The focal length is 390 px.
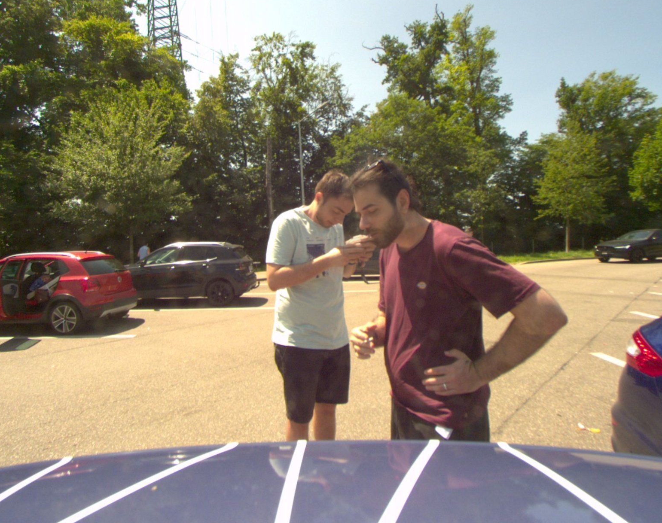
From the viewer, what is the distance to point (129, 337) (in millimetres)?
7003

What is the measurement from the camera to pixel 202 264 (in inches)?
368

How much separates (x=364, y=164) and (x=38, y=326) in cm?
2389

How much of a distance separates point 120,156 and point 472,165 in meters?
22.6

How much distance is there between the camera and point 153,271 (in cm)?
938

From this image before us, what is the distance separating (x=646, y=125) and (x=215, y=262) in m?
46.4

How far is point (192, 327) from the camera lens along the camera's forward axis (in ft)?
25.3

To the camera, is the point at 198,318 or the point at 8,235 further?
the point at 8,235

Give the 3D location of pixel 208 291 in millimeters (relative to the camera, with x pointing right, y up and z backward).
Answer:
(-3050, -738, -9558)

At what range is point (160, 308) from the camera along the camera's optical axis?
32.6 ft

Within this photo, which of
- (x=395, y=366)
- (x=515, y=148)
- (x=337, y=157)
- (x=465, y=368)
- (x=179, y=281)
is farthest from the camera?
(x=515, y=148)

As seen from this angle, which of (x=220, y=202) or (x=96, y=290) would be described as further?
(x=220, y=202)

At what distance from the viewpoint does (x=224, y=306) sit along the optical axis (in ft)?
30.8

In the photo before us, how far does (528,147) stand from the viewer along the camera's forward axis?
3993cm

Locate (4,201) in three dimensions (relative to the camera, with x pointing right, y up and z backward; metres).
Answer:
(-17.02, 3.12, -19.10)

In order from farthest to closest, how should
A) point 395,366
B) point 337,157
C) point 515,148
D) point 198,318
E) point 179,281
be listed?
point 515,148 > point 337,157 > point 179,281 > point 198,318 > point 395,366

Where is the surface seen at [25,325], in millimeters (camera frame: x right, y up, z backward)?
(-5437, -1142, -6634)

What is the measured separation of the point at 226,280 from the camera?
30.5 feet

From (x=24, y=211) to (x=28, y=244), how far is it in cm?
196

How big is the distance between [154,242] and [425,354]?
903 inches

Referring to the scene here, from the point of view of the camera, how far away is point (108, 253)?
21150mm

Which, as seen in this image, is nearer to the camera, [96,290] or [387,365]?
[387,365]

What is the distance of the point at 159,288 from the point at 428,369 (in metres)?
9.21
